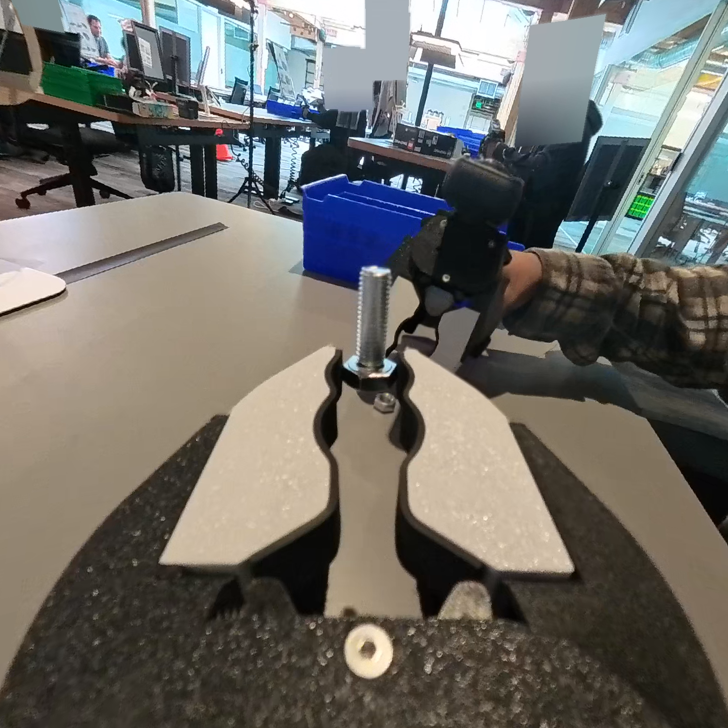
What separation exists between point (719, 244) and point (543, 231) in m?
2.321

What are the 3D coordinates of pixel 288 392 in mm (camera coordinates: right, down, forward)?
(-20, 8, 103)

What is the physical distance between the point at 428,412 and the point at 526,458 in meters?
0.025

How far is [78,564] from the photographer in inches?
2.41

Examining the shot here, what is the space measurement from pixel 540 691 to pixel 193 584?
0.050 m

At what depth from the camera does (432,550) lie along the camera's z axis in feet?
0.219

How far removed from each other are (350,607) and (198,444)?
5.38 inches

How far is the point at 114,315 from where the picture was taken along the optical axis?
1.173 ft

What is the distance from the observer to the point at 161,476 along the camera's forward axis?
77 mm

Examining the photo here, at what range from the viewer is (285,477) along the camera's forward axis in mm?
78

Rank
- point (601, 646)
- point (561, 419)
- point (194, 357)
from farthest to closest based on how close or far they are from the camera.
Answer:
point (561, 419) → point (194, 357) → point (601, 646)

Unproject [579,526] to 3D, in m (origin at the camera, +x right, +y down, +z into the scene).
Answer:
(0.039, 0.030, 0.068)

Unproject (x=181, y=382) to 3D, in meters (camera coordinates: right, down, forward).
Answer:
(-0.137, 0.015, 0.296)

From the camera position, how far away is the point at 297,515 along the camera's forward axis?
70 millimetres

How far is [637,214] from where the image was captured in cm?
443.5

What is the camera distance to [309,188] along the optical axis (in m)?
0.511

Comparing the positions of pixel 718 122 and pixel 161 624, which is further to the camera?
pixel 718 122

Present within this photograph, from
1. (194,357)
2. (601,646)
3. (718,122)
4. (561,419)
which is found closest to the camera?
(601,646)

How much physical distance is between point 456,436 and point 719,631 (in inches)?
9.42

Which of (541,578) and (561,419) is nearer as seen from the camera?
(541,578)

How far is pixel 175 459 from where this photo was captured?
0.082 metres

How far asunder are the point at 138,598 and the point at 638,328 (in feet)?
1.432
